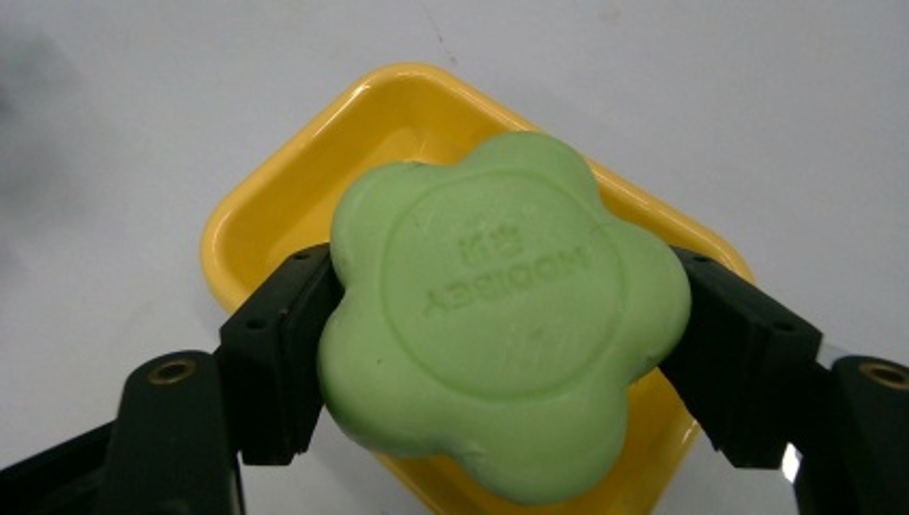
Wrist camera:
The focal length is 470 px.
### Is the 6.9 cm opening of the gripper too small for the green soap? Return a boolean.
False

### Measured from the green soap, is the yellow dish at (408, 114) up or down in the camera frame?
Up.

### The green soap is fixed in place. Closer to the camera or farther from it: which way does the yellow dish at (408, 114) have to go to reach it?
Closer.

